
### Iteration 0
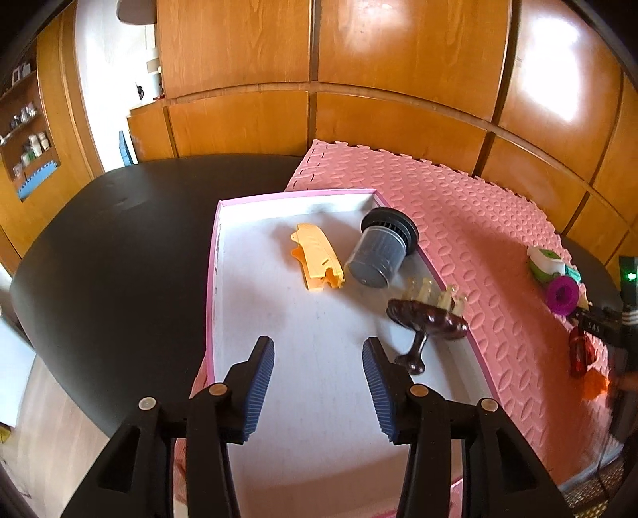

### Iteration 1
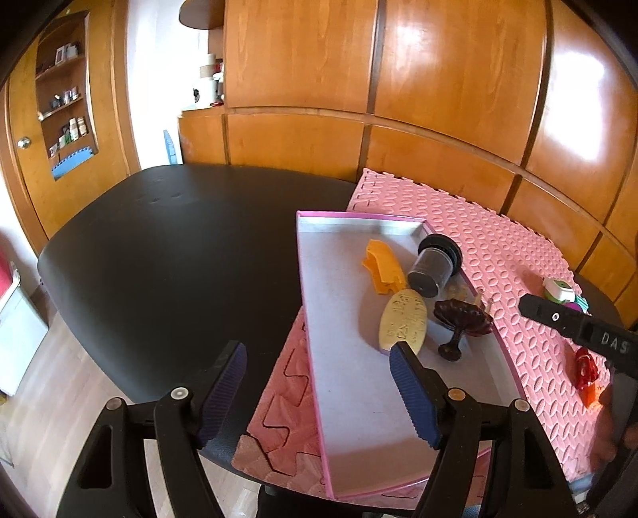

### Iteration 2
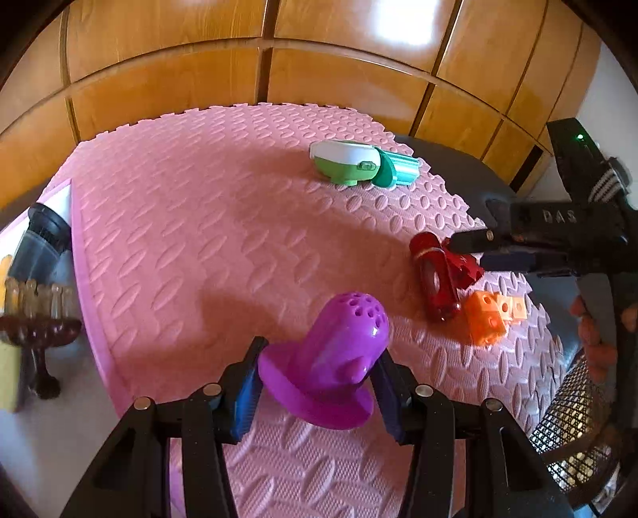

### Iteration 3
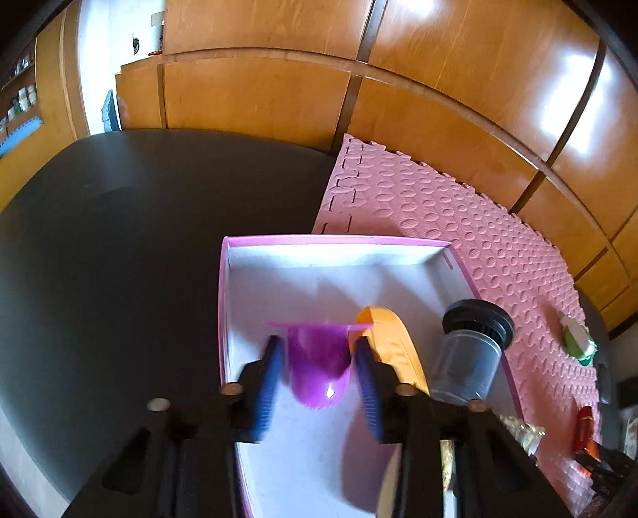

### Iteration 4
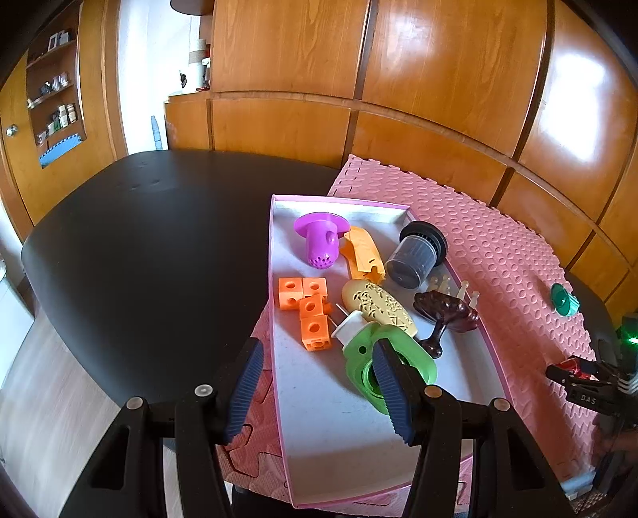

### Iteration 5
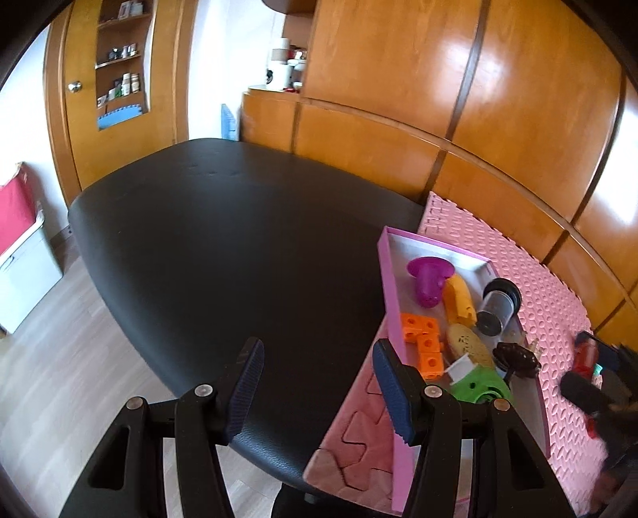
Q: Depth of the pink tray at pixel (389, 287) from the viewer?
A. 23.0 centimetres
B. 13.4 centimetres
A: A
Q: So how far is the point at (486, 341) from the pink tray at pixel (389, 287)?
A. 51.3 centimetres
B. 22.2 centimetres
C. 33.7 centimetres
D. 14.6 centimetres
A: D
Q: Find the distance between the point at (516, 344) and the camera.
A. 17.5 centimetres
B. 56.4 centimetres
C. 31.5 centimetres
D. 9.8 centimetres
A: A
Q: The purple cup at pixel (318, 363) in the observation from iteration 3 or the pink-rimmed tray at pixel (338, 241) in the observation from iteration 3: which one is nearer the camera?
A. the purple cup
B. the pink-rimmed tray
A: A
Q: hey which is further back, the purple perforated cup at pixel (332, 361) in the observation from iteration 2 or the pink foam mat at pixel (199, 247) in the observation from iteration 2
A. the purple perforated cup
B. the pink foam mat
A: B
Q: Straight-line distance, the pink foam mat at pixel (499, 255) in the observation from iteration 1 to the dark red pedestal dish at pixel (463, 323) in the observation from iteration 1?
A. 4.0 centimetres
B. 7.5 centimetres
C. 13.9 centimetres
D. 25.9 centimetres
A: D
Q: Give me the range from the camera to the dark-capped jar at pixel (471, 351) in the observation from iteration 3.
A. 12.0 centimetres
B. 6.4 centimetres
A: A
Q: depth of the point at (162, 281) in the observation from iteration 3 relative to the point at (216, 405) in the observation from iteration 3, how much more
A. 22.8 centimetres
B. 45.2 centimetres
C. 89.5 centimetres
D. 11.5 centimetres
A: D
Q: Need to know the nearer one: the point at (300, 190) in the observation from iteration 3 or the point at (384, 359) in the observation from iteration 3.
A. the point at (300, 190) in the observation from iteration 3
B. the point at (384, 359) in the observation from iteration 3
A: B
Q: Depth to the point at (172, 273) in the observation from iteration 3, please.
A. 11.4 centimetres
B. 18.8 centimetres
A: B
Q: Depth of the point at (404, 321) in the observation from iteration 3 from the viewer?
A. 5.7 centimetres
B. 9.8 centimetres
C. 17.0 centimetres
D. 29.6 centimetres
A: C
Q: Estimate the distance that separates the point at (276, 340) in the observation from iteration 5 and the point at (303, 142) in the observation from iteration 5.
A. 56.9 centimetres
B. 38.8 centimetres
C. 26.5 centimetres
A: A
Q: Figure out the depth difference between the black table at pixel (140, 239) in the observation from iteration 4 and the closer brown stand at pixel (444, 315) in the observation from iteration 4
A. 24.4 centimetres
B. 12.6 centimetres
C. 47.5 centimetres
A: B
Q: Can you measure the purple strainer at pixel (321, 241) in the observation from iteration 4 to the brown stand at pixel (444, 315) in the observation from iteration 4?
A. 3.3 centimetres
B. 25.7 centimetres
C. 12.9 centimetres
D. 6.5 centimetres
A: C
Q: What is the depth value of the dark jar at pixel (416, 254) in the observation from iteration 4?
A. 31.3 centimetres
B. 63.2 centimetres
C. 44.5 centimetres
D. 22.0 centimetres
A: D
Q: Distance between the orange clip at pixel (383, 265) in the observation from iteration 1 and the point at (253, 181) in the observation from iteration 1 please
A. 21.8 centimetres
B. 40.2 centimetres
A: B
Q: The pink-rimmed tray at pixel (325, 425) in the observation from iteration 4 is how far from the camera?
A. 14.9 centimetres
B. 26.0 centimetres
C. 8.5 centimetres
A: A
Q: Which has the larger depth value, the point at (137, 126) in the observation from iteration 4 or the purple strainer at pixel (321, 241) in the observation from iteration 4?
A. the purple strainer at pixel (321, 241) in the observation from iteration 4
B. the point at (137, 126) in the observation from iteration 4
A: B
